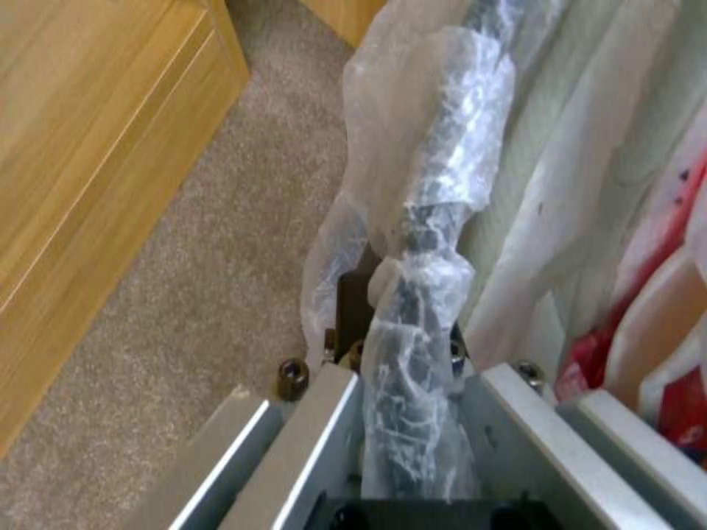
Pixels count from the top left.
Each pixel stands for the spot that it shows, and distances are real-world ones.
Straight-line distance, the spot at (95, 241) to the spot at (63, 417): 13.1 centimetres.
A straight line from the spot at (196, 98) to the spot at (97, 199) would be 10.8 centimetres long.
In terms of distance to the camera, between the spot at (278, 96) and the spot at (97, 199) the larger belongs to the spot at (278, 96).
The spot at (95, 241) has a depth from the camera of 30.4 centimetres.
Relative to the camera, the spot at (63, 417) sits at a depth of 32.8 centimetres.
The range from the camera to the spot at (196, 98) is 33.2 centimetres.
